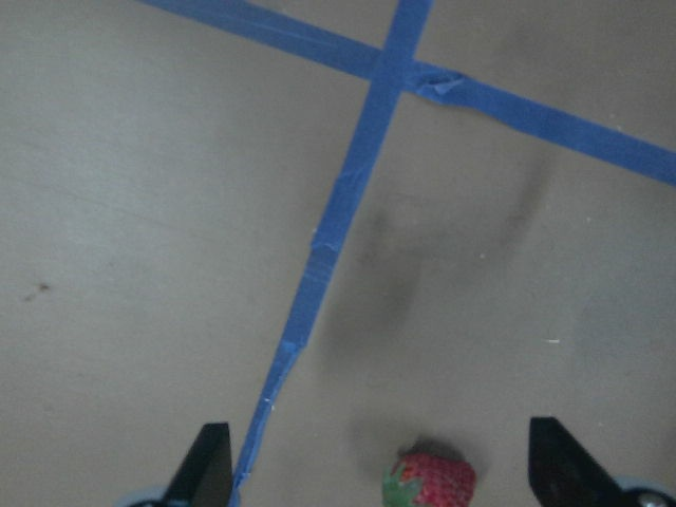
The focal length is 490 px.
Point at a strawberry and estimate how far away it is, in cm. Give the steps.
Location: (424, 480)
Edge pixels: (383, 480), (475, 480)
Size in pixels = 475 - 383 = 92 px
True size ≈ 3.6 cm
Depth = focal length * true size / size in pixels = 490 * 3.6 / 92 = 19.2 cm
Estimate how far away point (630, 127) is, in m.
0.158
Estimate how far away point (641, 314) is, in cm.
17.7
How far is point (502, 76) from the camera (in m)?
0.154
